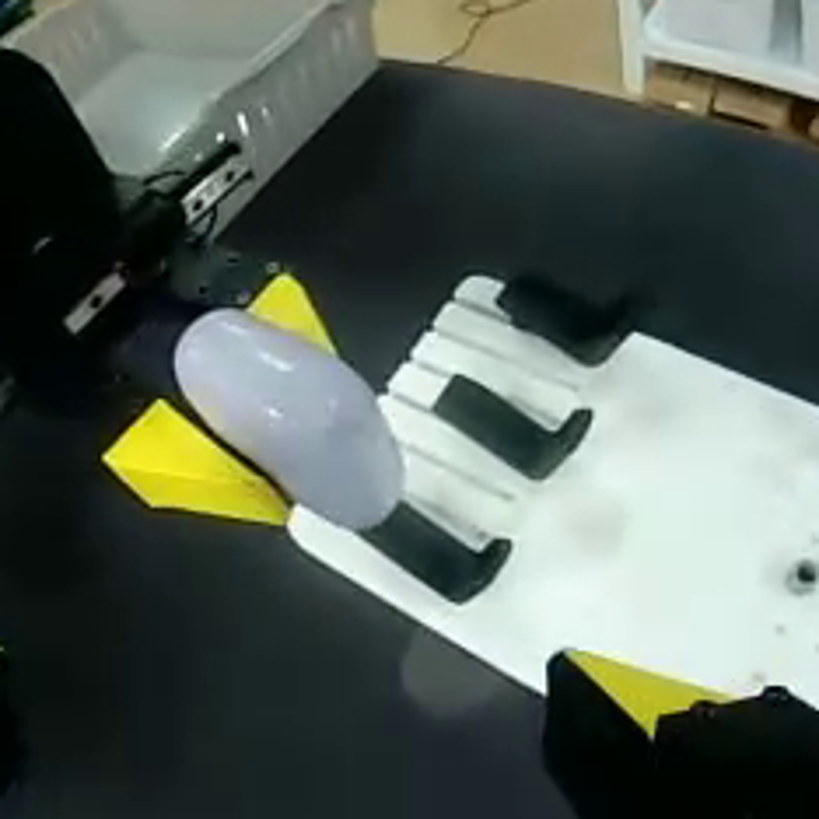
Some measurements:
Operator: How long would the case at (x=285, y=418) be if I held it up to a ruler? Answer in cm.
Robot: 5.8 centimeters.
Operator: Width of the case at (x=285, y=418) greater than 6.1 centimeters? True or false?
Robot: False.
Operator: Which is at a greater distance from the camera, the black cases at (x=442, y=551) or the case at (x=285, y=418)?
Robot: The black cases.
